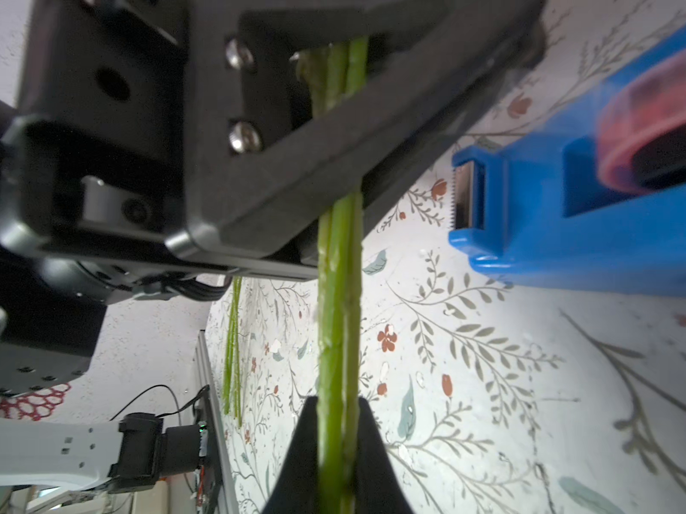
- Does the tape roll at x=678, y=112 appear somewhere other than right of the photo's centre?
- no
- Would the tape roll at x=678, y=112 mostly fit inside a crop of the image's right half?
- yes
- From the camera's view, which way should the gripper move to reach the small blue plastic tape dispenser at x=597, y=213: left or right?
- right
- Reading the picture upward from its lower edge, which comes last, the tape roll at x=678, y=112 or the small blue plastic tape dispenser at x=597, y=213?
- the tape roll
